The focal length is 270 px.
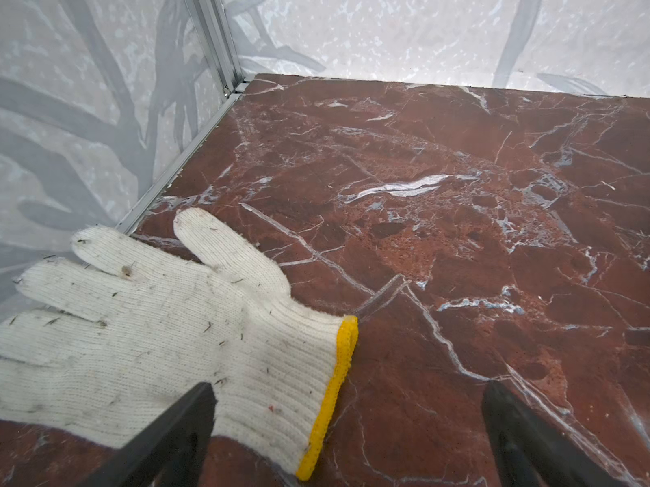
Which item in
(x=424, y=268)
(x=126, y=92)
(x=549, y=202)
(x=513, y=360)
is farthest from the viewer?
(x=126, y=92)

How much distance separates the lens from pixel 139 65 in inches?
12.42

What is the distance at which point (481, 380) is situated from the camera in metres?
0.149

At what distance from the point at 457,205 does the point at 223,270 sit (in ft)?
0.628

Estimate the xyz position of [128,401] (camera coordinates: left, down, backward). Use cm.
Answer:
(10.3, 7.9, -15.5)

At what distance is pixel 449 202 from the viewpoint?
22.6 cm

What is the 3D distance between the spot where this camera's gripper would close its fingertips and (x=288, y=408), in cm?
6.0

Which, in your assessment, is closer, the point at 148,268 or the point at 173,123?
the point at 148,268

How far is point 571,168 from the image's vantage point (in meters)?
0.237

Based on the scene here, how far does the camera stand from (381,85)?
1.145ft

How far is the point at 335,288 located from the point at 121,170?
0.904ft

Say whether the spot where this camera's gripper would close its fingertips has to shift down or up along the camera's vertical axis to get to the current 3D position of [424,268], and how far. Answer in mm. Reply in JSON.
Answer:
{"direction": "up", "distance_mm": 33}

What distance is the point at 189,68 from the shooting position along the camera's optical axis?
0.379 m

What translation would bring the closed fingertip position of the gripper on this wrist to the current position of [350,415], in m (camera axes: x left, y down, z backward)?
(-0.007, 0.037, -0.052)

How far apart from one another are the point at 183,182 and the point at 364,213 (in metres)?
0.175

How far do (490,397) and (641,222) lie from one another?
0.768 ft

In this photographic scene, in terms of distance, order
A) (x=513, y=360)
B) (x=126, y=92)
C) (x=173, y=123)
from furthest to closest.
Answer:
(x=173, y=123) → (x=126, y=92) → (x=513, y=360)

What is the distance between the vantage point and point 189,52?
1.225ft

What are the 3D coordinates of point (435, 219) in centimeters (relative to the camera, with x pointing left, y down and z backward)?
(-9.1, -1.9, -21.8)

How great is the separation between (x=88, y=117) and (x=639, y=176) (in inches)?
20.12

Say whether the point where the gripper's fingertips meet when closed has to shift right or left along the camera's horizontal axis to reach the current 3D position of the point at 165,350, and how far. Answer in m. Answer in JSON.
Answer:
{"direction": "left", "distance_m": 0.100}

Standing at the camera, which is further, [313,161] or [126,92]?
[126,92]

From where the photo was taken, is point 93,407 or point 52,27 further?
point 52,27

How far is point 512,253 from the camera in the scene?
0.634 ft

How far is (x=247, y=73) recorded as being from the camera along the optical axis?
433mm

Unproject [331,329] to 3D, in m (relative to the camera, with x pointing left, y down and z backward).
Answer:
(-0.004, 0.047, -0.160)

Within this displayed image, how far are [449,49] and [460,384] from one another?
0.374 metres
